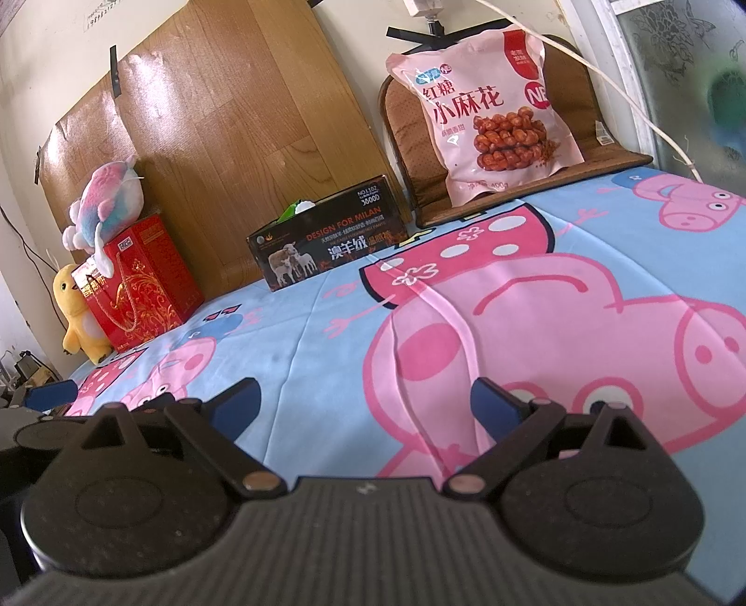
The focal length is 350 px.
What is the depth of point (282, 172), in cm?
53.0
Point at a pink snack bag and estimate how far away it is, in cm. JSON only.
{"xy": [485, 120], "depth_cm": 38.3}
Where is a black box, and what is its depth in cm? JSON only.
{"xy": [326, 243], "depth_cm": 43.4}
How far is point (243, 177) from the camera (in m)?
0.535
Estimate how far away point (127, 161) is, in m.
0.488
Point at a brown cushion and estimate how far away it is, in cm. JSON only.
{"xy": [410, 140], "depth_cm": 49.1}
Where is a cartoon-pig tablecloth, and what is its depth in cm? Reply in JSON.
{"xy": [326, 316], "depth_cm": 31.1}
